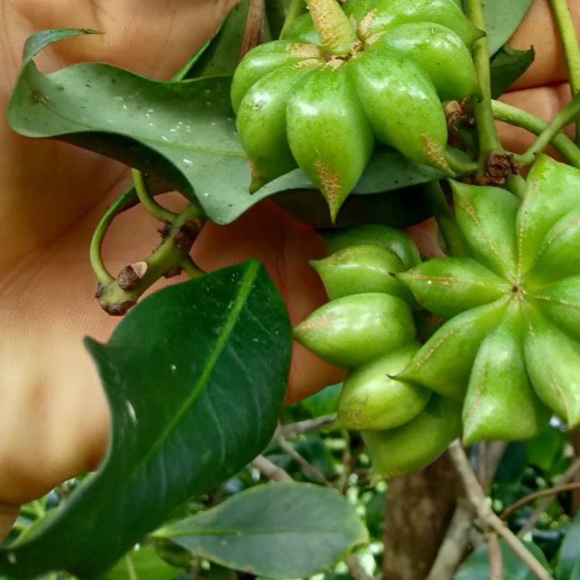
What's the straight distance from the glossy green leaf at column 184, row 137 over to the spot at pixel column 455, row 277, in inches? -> 2.0 inches
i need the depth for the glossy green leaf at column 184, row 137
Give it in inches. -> 11.3 inches
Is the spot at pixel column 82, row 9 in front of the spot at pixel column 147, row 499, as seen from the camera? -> no
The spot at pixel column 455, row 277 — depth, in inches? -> 10.8 inches
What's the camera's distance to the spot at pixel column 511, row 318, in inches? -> 10.7 inches
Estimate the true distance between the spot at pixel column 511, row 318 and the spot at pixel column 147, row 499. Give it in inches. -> 2.6 inches
